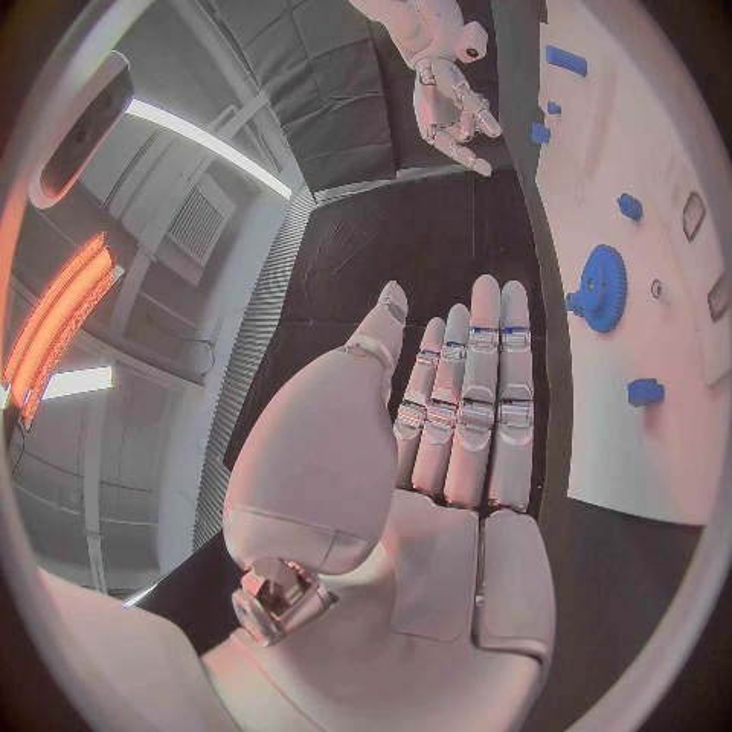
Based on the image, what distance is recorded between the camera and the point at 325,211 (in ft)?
4.084

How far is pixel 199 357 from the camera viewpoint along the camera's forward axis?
155.5 cm

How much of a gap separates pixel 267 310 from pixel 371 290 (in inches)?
33.61

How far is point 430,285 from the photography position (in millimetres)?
787

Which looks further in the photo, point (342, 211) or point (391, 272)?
point (342, 211)

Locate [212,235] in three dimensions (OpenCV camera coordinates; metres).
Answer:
(-1.587, -1.075, 1.604)

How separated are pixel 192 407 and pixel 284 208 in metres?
1.726

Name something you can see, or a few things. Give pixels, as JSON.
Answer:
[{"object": "blue gear", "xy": [598, 285]}]

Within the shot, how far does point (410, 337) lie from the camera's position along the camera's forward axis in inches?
30.65

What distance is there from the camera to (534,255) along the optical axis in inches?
24.79

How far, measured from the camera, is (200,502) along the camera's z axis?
1164 mm

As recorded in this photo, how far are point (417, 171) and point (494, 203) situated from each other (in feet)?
1.646

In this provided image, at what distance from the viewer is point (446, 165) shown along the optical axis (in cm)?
93.3

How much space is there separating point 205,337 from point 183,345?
0.318 metres

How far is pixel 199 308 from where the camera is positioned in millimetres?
1606

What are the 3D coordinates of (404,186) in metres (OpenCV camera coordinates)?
(0.201, -0.817, 0.999)
